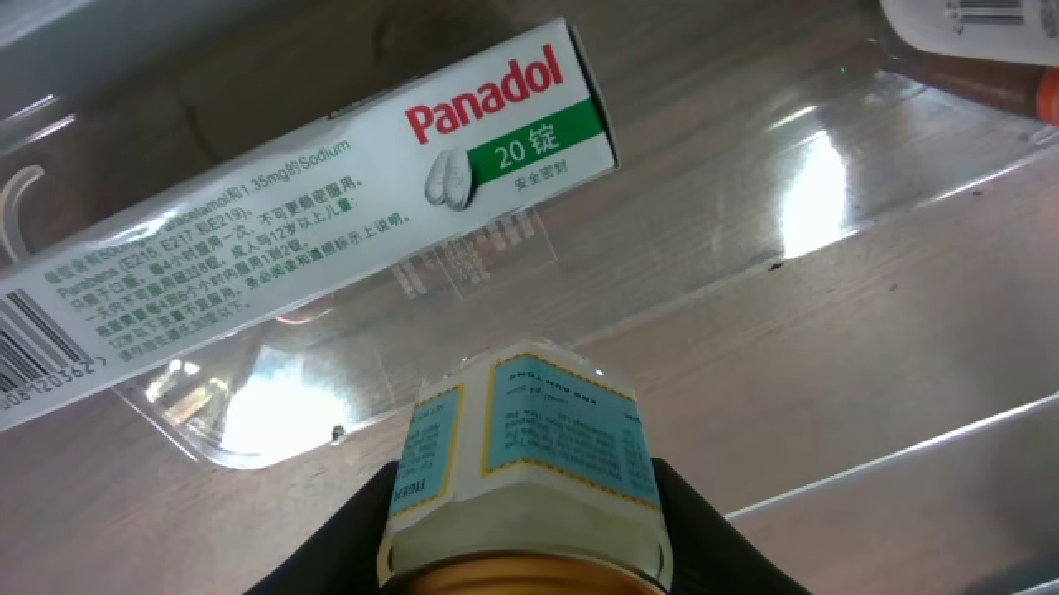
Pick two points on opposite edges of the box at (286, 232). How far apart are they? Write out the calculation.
Physical size ≈ 2.4 cm
Endpoints: (249, 153), (317, 296)
Size in the image = √((317 - 249)² + (296 - 153)²) = 158 px
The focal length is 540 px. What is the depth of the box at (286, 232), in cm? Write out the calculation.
Distance = focal length · physical size / size in the image = 540 · 2.4 / 158 = 8.2 cm
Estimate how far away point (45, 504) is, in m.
0.18
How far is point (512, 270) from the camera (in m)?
0.15
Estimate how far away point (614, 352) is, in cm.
17.3
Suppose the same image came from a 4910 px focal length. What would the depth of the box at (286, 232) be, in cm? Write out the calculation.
Distance = focal length · physical size / size in the image = 4910 · 2.4 / 158 = 74.6 cm
